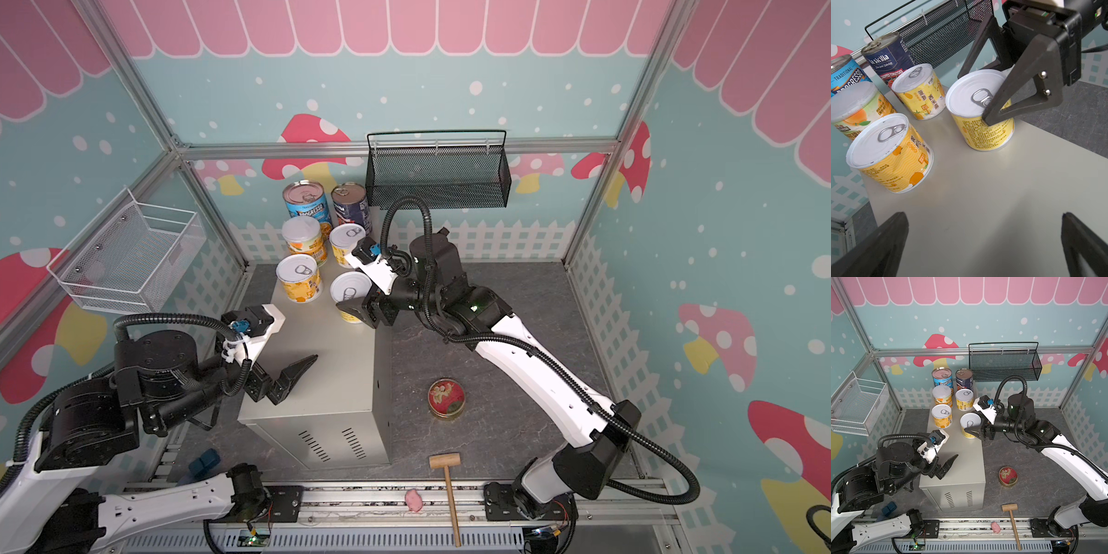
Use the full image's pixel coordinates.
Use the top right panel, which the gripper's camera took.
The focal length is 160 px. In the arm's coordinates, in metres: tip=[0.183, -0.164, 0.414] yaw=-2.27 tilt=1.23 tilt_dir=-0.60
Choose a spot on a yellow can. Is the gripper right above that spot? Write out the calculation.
Yellow can: at (983, 134)
Going straight down, the gripper lands at: (1000, 242)
Error right in the picture ≈ -0.003 m
Error up in the picture ≈ 0.093 m
Picture right, in the arm's axes = (cos(yaw), sin(yaw)) = (cos(-2.27), sin(-2.27)) = (-0.644, -0.765)
Picture up, in the arm's axes = (-sin(yaw), cos(yaw)) = (0.765, -0.644)
Move = error right * picture right + error up * picture up = -0.003 * (-0.644, -0.765) + 0.093 * (0.765, -0.644) = (0.073, -0.058) m
Target = tip + move = (0.183, -0.164) + (0.073, -0.058) = (0.256, -0.222) m
Distance to move = sqrt(0.073^2 + (-0.058)^2) = 0.093 m
Lined up (within 0.02 m)? 0.093 >= 0.02, so no
